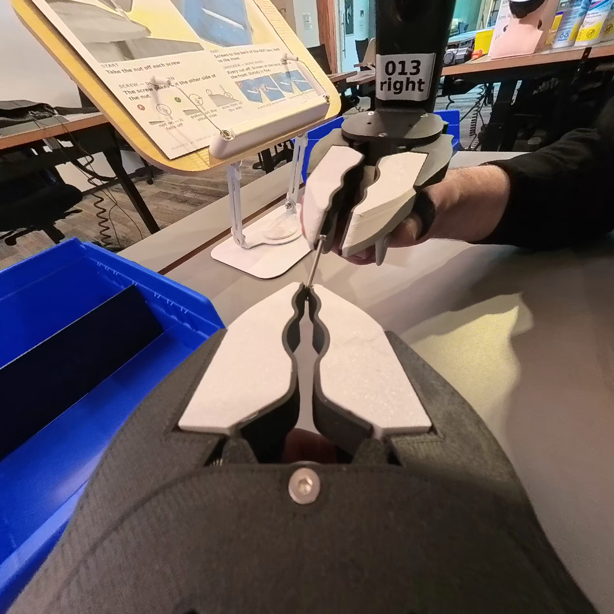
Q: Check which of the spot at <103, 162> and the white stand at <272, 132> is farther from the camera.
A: The spot at <103, 162>.
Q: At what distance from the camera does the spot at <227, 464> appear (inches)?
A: Approx. 2.2 inches.
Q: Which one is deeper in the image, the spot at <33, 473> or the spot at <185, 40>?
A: The spot at <185, 40>.
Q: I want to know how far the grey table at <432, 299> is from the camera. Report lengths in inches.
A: Approx. 12.0 inches.
